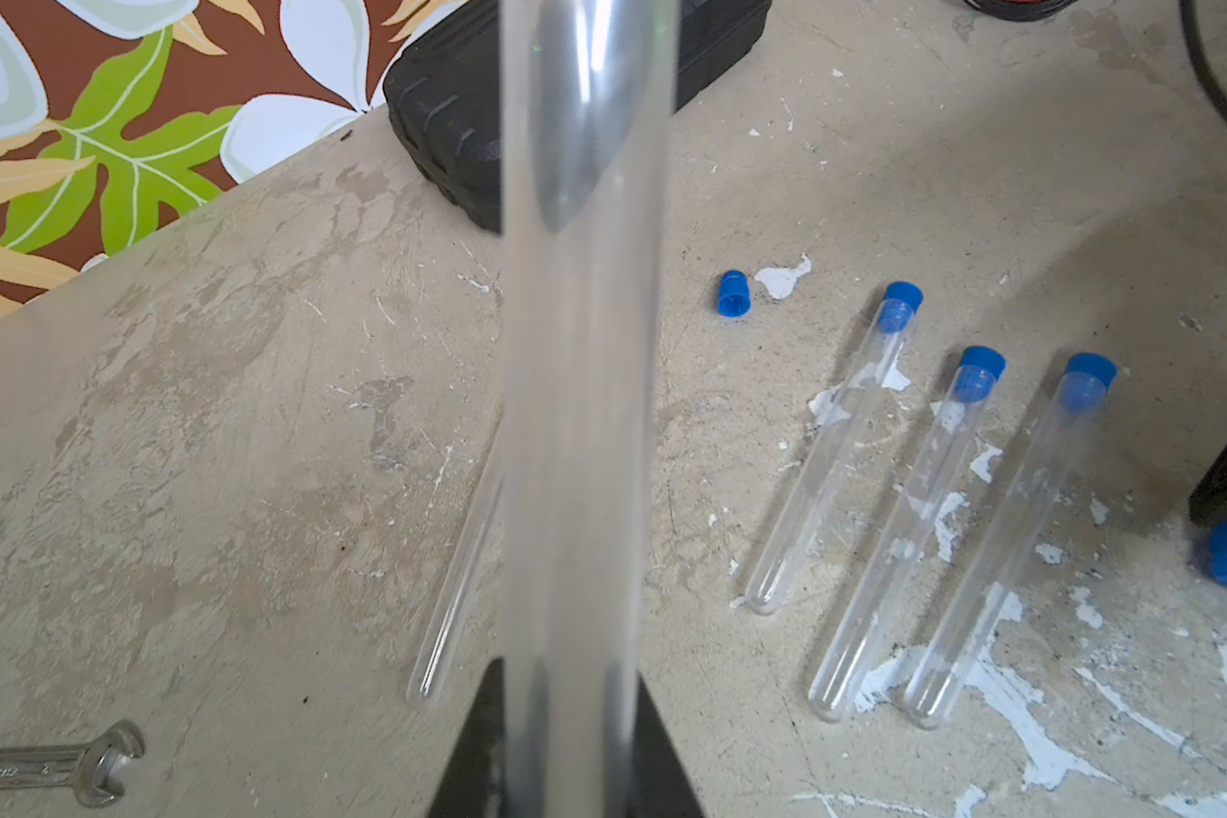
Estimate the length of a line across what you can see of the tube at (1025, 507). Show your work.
True size ≈ 15.9 cm
Opposite edges: (918, 723), (1101, 356)
Apparent size = √((1101 - 918)² + (723 - 356)²) = 410 px
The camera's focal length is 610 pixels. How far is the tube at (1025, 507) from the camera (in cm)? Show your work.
Distance = focal length × true size / apparent size = 610 × 15.9 / 410 = 23.7 cm
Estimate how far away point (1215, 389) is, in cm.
24.9
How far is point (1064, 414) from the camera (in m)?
0.254
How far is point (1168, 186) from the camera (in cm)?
30.2
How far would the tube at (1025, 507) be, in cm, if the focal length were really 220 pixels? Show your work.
Distance = focal length × true size / apparent size = 220 × 15.9 / 410 = 8.5 cm
